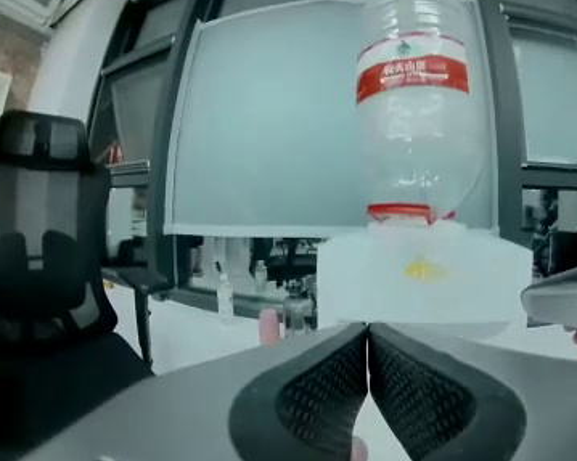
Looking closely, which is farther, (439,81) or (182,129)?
(182,129)

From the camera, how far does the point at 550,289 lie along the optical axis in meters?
0.11

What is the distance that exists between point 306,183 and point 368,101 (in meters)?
0.70

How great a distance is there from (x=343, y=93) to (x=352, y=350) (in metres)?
1.08

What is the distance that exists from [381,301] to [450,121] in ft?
0.91

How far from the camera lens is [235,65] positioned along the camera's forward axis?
3.761 ft

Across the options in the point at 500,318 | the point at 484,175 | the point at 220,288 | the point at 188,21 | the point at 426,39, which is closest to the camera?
the point at 500,318

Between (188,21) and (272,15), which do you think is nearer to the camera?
(272,15)

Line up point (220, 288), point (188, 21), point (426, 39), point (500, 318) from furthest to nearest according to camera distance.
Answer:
point (188, 21) → point (220, 288) → point (426, 39) → point (500, 318)

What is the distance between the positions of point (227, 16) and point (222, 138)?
78.6 cm

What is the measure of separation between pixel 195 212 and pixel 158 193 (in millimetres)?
227

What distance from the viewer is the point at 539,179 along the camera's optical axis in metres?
0.60

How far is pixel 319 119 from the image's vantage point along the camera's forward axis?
0.99 m

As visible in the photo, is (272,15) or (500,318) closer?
(500,318)

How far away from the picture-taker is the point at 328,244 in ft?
1.05

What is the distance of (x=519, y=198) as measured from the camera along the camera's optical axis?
2.082 ft

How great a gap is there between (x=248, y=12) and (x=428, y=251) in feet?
5.17

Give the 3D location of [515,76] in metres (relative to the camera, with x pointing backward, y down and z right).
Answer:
(-0.582, -0.638, 0.883)

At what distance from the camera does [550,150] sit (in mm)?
590

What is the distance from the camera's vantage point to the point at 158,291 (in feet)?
1.89

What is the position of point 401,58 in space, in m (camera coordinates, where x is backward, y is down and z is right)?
(-0.284, -0.261, 0.155)

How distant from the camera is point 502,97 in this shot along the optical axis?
623mm

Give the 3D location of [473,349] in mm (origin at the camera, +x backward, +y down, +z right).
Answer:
(-67, 46, 63)
